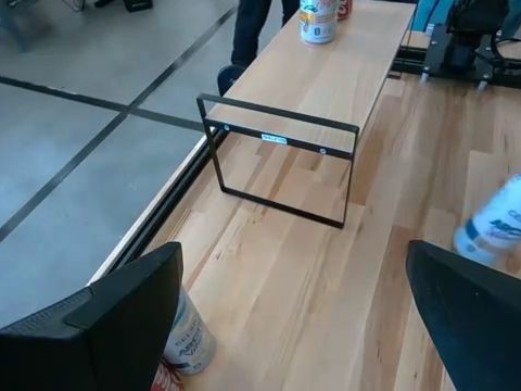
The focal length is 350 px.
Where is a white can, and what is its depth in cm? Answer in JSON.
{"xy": [316, 37], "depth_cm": 54.2}
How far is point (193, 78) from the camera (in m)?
2.426
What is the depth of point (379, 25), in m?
0.571
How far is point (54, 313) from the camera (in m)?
0.065
